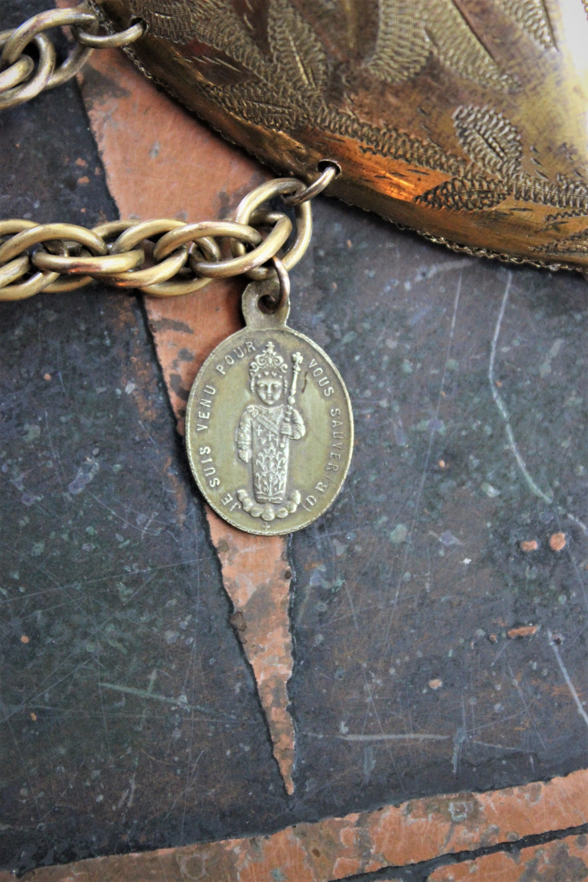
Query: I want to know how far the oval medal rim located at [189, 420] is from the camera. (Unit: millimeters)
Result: 105 mm
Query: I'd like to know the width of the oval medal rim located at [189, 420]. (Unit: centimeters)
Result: 1.5 cm
